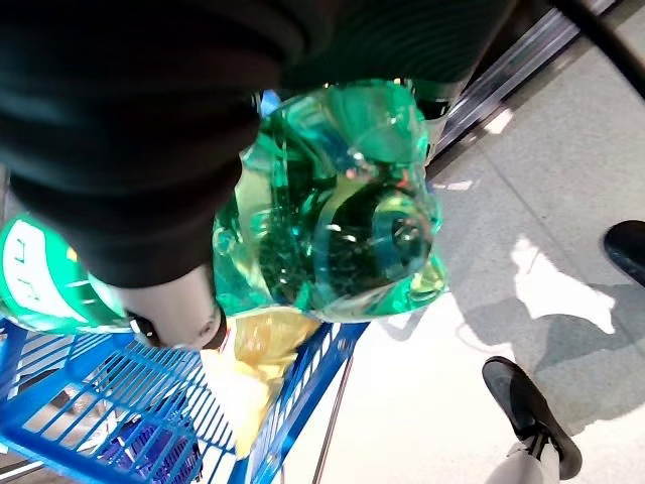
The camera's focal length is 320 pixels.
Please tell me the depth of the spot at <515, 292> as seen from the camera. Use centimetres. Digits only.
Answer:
58.6
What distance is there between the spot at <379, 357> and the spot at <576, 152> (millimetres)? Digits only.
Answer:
526
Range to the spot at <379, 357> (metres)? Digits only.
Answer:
0.702
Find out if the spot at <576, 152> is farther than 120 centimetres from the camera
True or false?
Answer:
false
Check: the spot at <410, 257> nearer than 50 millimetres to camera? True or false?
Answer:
false
